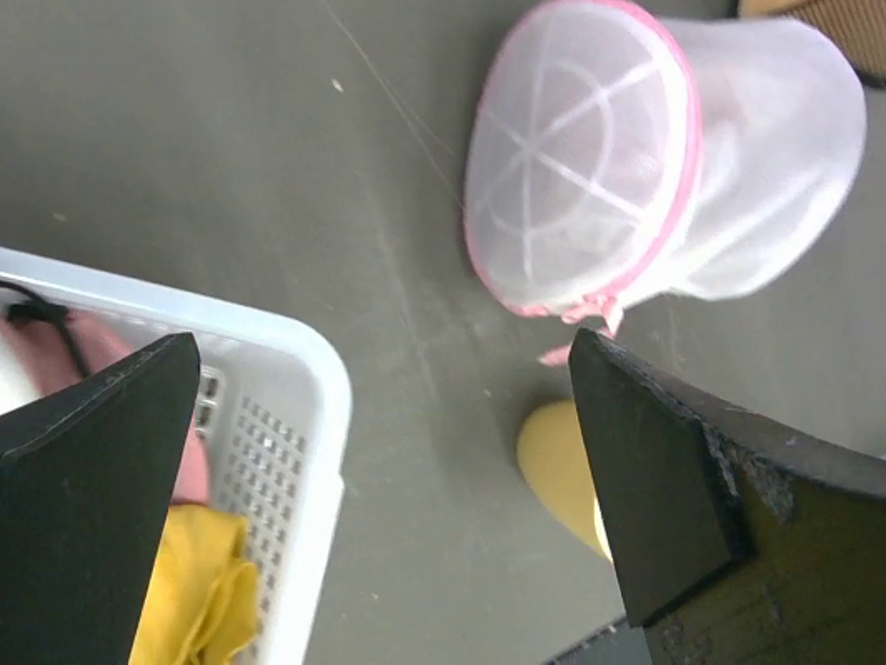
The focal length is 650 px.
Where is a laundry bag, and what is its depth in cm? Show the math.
Position in the image: (655, 157)
Opposite edges: (472, 145), (845, 196)
Size in pixels = √((845 - 472)² + (196 - 145)²) = 376 px
Actual size ≈ 18.8 cm
Depth = focal length × actual size / size in pixels = 650 × 18.8 / 376 = 32.5 cm
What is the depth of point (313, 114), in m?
0.38
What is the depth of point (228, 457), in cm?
34.9
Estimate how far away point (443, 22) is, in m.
0.40
